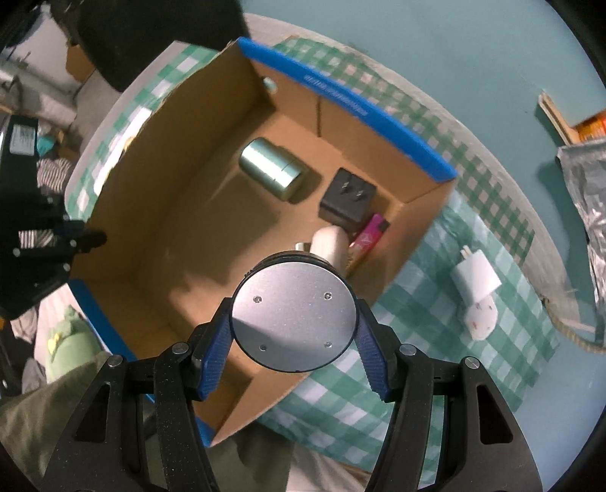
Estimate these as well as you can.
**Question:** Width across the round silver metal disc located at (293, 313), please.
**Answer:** Somewhere near 0.058 m.

